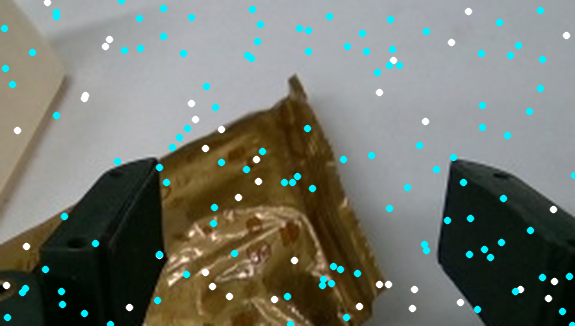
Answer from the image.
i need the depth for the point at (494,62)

0.17 meters

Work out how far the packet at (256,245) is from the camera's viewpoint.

0.13 meters

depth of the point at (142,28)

0.28 meters

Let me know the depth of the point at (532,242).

0.07 meters

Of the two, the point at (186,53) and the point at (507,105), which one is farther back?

the point at (186,53)

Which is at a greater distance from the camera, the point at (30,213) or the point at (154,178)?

the point at (30,213)

